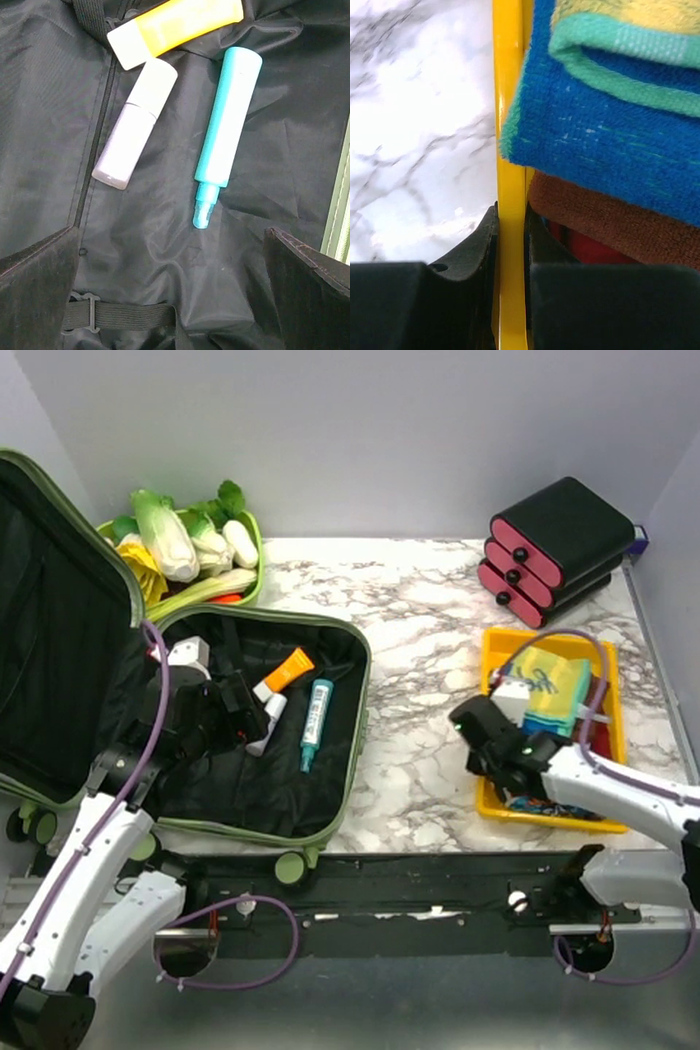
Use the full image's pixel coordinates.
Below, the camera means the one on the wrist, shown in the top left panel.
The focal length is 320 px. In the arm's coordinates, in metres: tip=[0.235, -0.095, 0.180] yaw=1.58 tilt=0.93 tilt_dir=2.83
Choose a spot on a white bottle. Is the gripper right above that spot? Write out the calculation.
White bottle: at (136, 123)
Spot straight below the gripper: (113, 211)
Gap right in the picture ~ 0.017 m
Gap up in the picture ~ 0.077 m
Picture right, in the arm's axes = (cos(yaw), sin(yaw)) = (cos(1.58), sin(1.58)) = (-0.009, 1.000)
Picture up, in the arm's axes = (-sin(yaw), cos(yaw)) = (-1.000, -0.009)
Move = gap right * picture right + gap up * picture up = 0.017 * (-0.009, 1.000) + 0.077 * (-1.000, -0.009) = (-0.077, 0.016) m
Target = tip + move = (0.235, -0.095) + (-0.077, 0.016) = (0.158, -0.079) m
Distance to move = sqrt((-0.077)**2 + 0.016**2) = 0.079 m
Lined up (within 0.02 m)? 0.079 >= 0.02, so no
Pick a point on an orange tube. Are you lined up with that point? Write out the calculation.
Orange tube: at (175, 20)
Spot straight below the gripper: (113, 211)
Gap right in the picture ~ 0.045 m
Gap up in the picture ~ 0.163 m
Picture right, in the arm's axes = (cos(yaw), sin(yaw)) = (cos(1.58), sin(1.58)) = (-0.009, 1.000)
Picture up, in the arm's axes = (-sin(yaw), cos(yaw)) = (-1.000, -0.009)
Move = gap right * picture right + gap up * picture up = 0.045 * (-0.009, 1.000) + 0.163 * (-1.000, -0.009) = (-0.163, 0.044) m
Target = tip + move = (0.235, -0.095) + (-0.163, 0.044) = (0.072, -0.051) m
Distance to move = sqrt((-0.163)**2 + 0.044**2) = 0.169 m
Lined up (within 0.02 m)? 0.169 >= 0.02, so no
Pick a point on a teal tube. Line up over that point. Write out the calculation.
Teal tube: at (226, 131)
Spot straight below the gripper: (113, 211)
Gap right in the picture ~ 0.102 m
Gap up in the picture ~ 0.074 m
Picture right, in the arm's axes = (cos(yaw), sin(yaw)) = (cos(1.58), sin(1.58)) = (-0.009, 1.000)
Picture up, in the arm's axes = (-sin(yaw), cos(yaw)) = (-1.000, -0.009)
Move = gap right * picture right + gap up * picture up = 0.102 * (-0.009, 1.000) + 0.074 * (-1.000, -0.009) = (-0.075, 0.101) m
Target = tip + move = (0.235, -0.095) + (-0.075, 0.101) = (0.160, 0.006) m
Distance to move = sqrt((-0.075)**2 + 0.101**2) = 0.126 m
Already lined up (within 0.02 m)? 0.126 >= 0.02, so no
